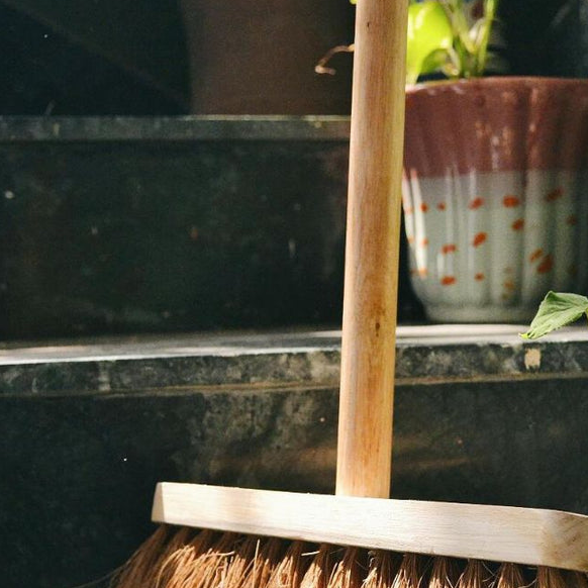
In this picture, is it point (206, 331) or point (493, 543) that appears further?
point (206, 331)

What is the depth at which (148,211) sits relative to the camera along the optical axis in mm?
1096

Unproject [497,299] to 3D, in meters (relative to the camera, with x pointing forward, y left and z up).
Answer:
(1.06, -0.19, -0.01)

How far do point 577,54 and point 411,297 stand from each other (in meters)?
0.34

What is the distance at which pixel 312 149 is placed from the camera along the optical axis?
111 centimetres

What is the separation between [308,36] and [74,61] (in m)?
0.34

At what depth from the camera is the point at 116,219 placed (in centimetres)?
109

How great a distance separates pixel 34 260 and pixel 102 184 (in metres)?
0.10

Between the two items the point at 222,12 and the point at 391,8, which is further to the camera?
the point at 222,12

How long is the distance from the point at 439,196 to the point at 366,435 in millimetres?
368

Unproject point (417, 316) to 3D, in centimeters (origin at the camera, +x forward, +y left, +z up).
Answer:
(119, -13, -2)

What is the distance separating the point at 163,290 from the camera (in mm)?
1101

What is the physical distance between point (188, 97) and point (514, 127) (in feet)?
1.96

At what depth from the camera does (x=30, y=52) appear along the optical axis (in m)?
1.45

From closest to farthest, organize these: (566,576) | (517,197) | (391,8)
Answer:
(566,576)
(391,8)
(517,197)

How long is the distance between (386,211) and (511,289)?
285 mm

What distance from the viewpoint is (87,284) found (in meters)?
1.09

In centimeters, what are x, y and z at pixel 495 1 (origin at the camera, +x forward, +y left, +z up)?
(109, -20, 28)

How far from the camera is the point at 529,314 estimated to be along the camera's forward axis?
106cm

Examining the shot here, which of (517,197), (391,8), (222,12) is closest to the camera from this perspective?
(391,8)

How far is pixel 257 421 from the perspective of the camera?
869mm

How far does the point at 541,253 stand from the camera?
1053mm

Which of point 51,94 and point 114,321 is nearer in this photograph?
point 114,321
